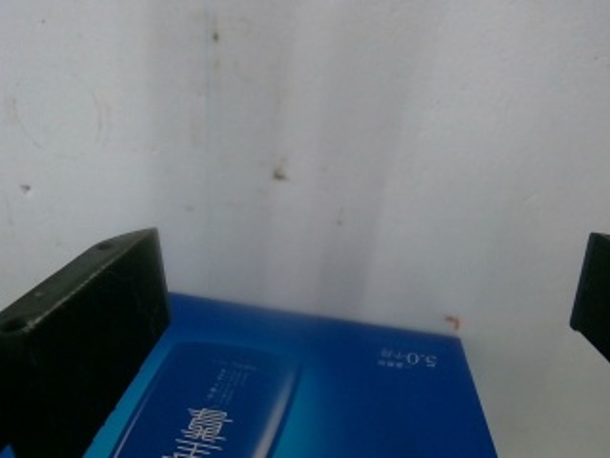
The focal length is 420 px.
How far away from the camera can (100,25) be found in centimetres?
21.7

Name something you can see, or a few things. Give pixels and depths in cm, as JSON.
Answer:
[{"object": "box", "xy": [305, 392], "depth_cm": 19.6}]

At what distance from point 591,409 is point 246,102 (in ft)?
0.94

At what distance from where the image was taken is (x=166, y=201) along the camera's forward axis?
0.25 m

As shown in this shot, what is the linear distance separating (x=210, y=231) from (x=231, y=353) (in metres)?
0.07

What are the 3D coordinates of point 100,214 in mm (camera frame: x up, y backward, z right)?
(9, -258, -124)

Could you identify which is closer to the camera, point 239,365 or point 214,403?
point 214,403

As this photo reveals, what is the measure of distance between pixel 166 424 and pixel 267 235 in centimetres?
11.1

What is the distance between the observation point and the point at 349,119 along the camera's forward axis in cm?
21.5

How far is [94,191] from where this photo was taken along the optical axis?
9.97 inches

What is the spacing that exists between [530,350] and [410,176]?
0.440 ft

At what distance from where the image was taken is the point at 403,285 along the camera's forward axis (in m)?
0.24

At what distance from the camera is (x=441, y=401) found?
0.20 meters

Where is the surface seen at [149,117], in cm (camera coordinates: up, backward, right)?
(6.1, -23.1, -8.4)

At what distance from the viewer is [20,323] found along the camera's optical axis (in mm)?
63

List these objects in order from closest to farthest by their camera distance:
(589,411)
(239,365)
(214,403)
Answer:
(214,403), (239,365), (589,411)

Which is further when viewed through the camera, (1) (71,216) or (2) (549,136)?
(1) (71,216)

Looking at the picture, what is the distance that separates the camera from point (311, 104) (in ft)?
0.70
